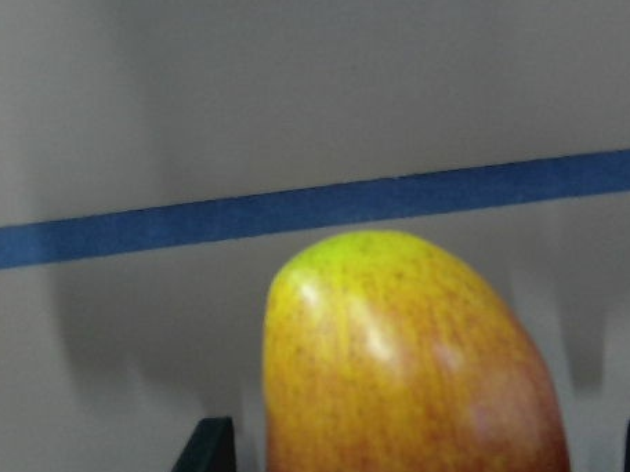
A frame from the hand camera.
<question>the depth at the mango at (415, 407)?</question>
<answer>~11 cm</answer>
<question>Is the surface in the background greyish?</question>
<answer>Yes, it is.</answer>
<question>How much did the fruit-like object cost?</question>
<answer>The photo can't tell how much it cost.</answer>
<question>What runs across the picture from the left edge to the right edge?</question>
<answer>A blue strip, likely tape</answer>
